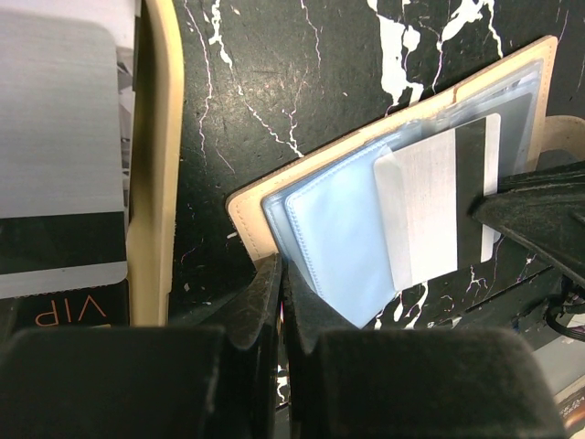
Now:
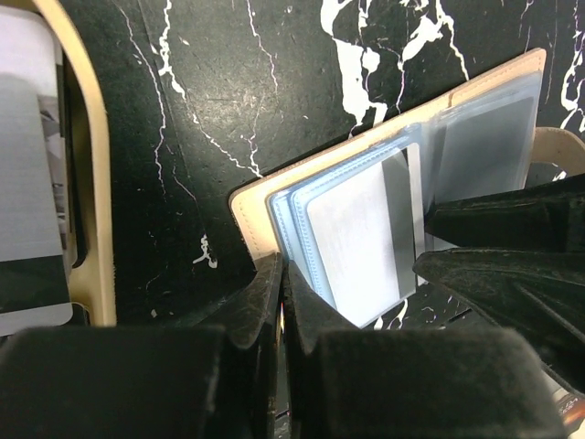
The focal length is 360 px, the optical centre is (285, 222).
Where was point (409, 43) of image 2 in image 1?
[449, 23]
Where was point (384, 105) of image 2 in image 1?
[420, 86]
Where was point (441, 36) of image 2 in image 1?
[480, 16]
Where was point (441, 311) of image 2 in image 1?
[460, 300]
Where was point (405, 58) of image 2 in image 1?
[444, 38]
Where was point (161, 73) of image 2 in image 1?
[211, 42]
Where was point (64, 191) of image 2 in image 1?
[130, 147]
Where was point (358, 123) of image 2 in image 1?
[395, 103]
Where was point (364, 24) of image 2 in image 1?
[407, 1]
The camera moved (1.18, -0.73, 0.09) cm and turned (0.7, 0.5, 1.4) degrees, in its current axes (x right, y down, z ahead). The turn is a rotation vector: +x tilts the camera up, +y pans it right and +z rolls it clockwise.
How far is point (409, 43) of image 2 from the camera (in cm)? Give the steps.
In image 1: (449, 23)
Lens distortion: small
Corrected for the turn = (449, 23) rotated by (-0.7, -0.5, -1.4) degrees = (439, 26)
Parallax in x = 439 - 409 = 30 px
Pixels from centre = 439 - 285 = 154 px
Depth = (focal length * move right - pixels from centre * move ahead) / parallax = (360 * 1.18 - 154 * 0.09) / 30 = (424.8 - 13.86) / 30 = 410.94 / 30 = 13.7 cm
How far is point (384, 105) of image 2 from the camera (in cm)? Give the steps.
In image 1: (420, 86)
Lens distortion: small
Corrected for the turn = (420, 86) rotated by (-0.7, -0.5, -1.4) degrees = (413, 88)
Parallax in x = 413 - 384 = 29 px
Pixels from centre = 413 - 285 = 128 px
Depth = (focal length * move right - pixels from centre * move ahead) / parallax = (360 * 1.18 - 128 * 0.09) / 29 = (424.8 - 11.52) / 29 = 413.28 / 29 = 14.3 cm
